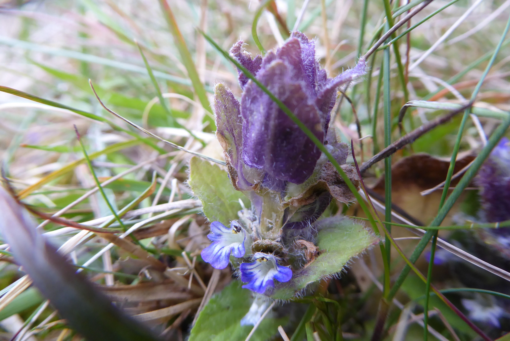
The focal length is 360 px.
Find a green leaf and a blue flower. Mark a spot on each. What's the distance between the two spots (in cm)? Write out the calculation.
Green leaf: at (331, 254), depth ≈ 5.8 cm
Blue flower: at (263, 272), depth ≈ 6.0 cm
Gap across the image ≈ 1.1 cm
Depth gap = 6.0 - 5.8 = 0.2 cm
Straight-line distance = √(gap across the image² + depth gap²) = √(1.1² + 0.2²) = 1.1 cm
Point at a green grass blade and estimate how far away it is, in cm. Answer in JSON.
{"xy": [386, 142], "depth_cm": 6.9}
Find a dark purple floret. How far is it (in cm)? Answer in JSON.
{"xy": [268, 124], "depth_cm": 5.3}
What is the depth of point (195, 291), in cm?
7.8
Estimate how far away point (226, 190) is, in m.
0.073
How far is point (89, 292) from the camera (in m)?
0.047
